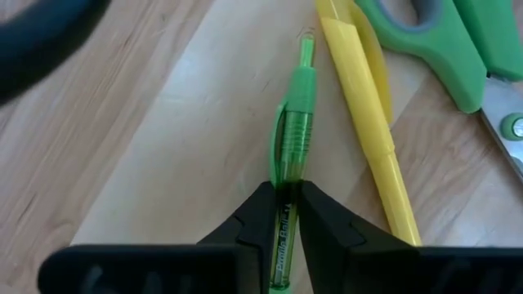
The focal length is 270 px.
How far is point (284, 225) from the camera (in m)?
0.094
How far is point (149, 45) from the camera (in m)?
0.091
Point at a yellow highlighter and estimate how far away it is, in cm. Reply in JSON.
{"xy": [364, 122], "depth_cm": 8.5}
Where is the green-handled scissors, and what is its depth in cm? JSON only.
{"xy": [458, 49], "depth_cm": 8.4}
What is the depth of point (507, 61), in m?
0.086
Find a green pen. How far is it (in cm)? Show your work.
Location: (292, 143)
Opposite edges: (270, 160), (304, 165)
Size in pixels = sqrt((304 - 270)**2 + (165 - 160)**2) = 34 px
Actual size ~ 1.2 cm
Depth = focal length * actual size / size in pixels = 270 * 1.2 / 34 = 9.5 cm
